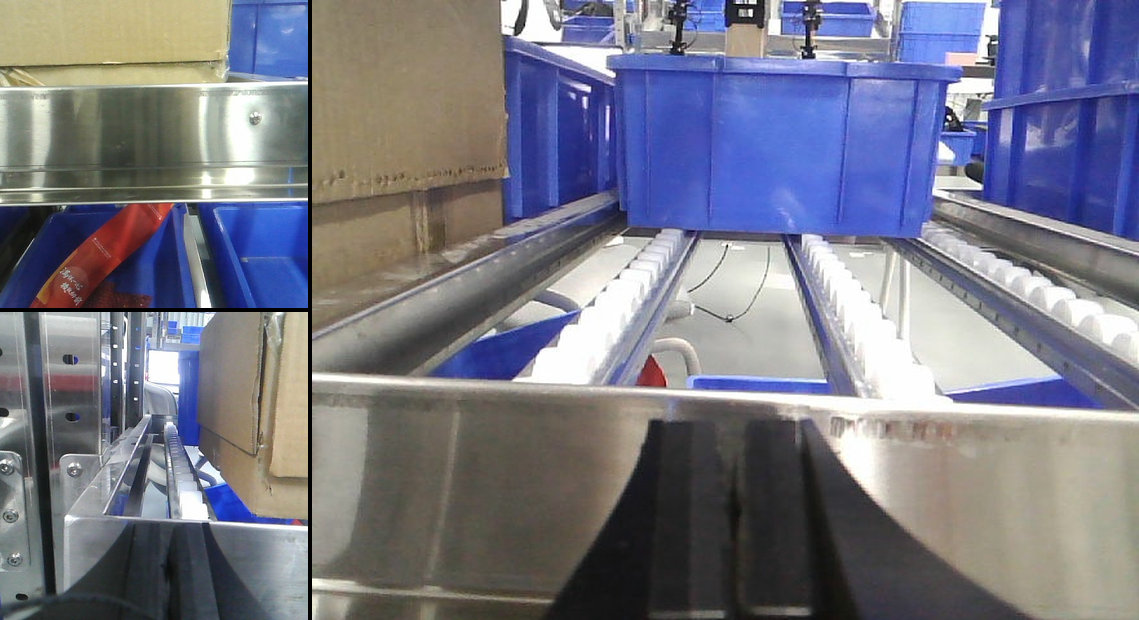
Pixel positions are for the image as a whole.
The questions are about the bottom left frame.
Input: depth of the rail located at (x=298, y=569)
[A] 17.2 cm
[B] 9.0 cm
Output: [A]
Input: Calculate the distance from the rail located at (x=298, y=569) to point (x=263, y=492).
[A] 4.3 cm
[B] 6.3 cm
[C] 9.3 cm
Output: [C]
Input: How much is the distance from point (x=240, y=568) to point (x=273, y=359)?
[A] 4.1 cm
[B] 7.9 cm
[C] 29.3 cm
[D] 15.3 cm
Output: [D]
Input: So how far away from us is point (x=264, y=368) in this picture?
[A] 23.7 cm
[B] 40.8 cm
Output: [A]
Input: Which is more close to camera, point (x=88, y=415) or point (x=273, y=359)?
[A] point (x=88, y=415)
[B] point (x=273, y=359)
Output: [B]
Input: Give the 3D distance separating point (x=88, y=415) and point (x=194, y=534).
[A] 14.4 cm
[B] 29.0 cm
[C] 20.5 cm
[D] 10.2 cm
Output: [C]
Input: Note to self: check how much farther point (x=263, y=492) is from the camera than point (x=240, y=568).
[A] 13.9 cm
[B] 6.2 cm
[C] 9.3 cm
Output: [C]
Input: Which is farther out, point (x=194, y=534) or point (x=271, y=533)?
[A] point (x=194, y=534)
[B] point (x=271, y=533)
Output: [B]
